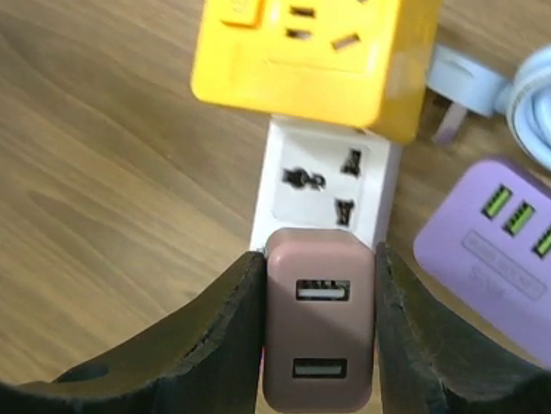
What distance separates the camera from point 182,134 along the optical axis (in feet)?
0.905

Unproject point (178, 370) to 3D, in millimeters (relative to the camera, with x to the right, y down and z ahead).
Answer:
(-13, 22, 81)

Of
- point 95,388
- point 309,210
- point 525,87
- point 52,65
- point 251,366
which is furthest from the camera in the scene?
point 52,65

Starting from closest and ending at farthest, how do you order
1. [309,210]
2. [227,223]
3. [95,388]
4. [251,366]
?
[95,388] → [251,366] → [309,210] → [227,223]

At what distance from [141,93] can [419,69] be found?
14.6cm

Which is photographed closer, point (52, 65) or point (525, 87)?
point (525, 87)

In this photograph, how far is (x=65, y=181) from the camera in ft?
0.979

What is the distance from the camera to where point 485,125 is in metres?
0.229

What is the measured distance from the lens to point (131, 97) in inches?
11.20

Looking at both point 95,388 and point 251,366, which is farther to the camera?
point 251,366

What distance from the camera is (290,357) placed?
0.436 feet

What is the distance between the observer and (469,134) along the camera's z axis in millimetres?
231

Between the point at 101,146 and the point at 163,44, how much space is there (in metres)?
0.058

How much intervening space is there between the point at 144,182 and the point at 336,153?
0.106 m

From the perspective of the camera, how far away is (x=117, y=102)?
28.7 centimetres

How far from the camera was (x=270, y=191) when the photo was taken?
230mm

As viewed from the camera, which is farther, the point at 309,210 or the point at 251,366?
the point at 309,210

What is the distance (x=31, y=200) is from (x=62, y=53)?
2.95 inches

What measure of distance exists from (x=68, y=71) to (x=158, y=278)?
0.112 meters

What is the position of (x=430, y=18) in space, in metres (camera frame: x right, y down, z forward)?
(0.052, -0.063, 0.187)

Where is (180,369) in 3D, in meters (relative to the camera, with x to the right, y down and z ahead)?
(-0.013, 0.022, 0.082)

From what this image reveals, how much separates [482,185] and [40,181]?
8.56 inches

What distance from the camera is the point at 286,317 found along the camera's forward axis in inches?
5.22
